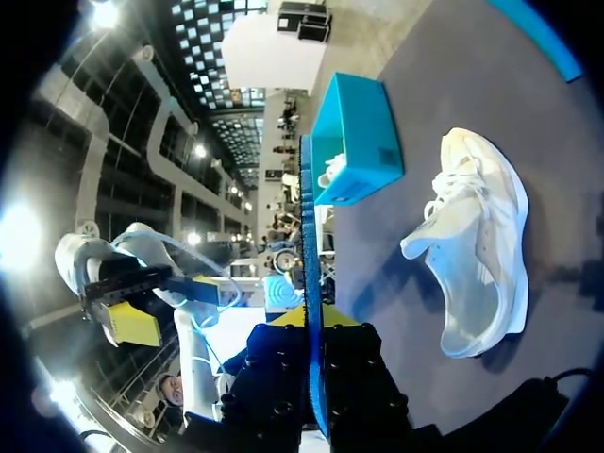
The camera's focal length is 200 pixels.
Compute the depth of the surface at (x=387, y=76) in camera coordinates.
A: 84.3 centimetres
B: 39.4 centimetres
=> B
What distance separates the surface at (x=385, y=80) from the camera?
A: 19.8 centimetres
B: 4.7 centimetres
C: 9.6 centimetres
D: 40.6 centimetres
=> D
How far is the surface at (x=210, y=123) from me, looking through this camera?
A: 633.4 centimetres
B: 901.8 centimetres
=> A
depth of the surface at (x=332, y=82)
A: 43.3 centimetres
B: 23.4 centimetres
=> A
